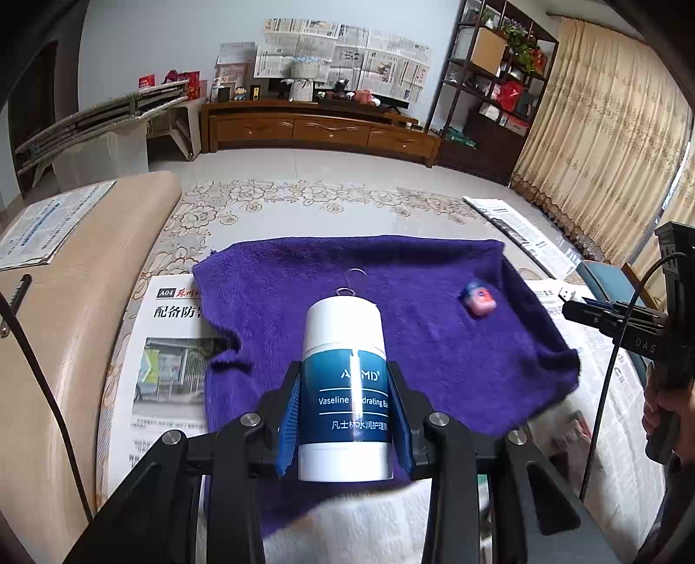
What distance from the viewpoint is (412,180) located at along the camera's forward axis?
5.397ft

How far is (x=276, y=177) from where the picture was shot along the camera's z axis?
1.345 meters

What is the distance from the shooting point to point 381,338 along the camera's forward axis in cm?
11.1

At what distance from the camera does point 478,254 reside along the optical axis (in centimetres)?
31.3

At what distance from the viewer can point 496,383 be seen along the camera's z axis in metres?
0.212

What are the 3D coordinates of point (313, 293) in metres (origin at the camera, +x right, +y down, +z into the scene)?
(-0.027, -0.008, 0.245)

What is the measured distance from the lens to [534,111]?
155.6 cm

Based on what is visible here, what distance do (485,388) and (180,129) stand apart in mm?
2051

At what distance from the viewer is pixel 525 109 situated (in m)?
1.556

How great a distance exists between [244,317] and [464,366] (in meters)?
0.194

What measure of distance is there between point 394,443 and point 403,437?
13mm

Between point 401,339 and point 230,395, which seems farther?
point 401,339

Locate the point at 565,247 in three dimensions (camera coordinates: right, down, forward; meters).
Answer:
(1.902, -0.471, 1.660)

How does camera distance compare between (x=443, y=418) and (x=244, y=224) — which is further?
(x=244, y=224)

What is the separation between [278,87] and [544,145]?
2.416 m

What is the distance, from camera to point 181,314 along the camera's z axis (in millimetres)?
211

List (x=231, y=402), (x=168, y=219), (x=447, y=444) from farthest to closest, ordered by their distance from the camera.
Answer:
1. (x=168, y=219)
2. (x=231, y=402)
3. (x=447, y=444)

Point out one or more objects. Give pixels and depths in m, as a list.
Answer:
- bottle (343, 390): 0.089 m
